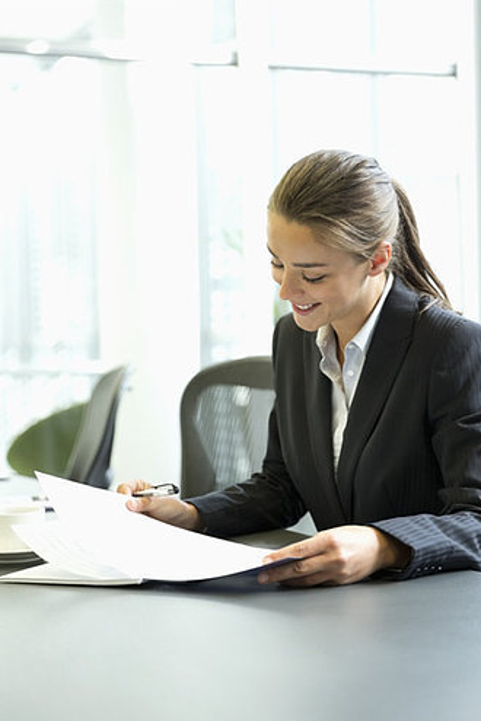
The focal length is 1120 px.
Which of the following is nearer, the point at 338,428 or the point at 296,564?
the point at 296,564

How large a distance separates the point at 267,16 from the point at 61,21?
85cm

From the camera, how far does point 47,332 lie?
14.1ft

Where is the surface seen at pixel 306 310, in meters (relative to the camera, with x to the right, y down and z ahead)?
(0.10, -0.08, 1.76)

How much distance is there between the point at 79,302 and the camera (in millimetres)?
4342

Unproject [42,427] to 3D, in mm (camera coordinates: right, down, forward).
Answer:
(-758, 257, 4296)

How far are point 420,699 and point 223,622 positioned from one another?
1.07ft

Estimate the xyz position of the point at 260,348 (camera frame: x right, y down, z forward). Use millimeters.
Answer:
(81, -48, 4582)

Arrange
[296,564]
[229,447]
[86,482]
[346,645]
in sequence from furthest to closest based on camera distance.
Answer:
[86,482], [229,447], [296,564], [346,645]

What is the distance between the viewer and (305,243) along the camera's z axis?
67.8 inches

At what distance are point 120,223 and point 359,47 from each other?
1.32m

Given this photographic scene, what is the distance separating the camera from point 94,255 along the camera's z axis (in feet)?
14.3

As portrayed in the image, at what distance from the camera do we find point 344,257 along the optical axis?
1741 millimetres

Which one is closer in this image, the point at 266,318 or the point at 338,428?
the point at 338,428

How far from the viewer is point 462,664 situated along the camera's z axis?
109 centimetres

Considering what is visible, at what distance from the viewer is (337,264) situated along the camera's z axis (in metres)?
1.74

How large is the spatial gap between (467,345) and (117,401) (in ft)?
5.20

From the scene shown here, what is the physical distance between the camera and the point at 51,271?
431 cm

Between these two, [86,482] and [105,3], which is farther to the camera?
[105,3]

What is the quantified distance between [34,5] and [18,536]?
3123 mm

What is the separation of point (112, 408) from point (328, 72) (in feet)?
7.27

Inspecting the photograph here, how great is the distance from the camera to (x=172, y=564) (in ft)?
4.91

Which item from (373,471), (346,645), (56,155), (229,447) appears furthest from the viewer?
(56,155)
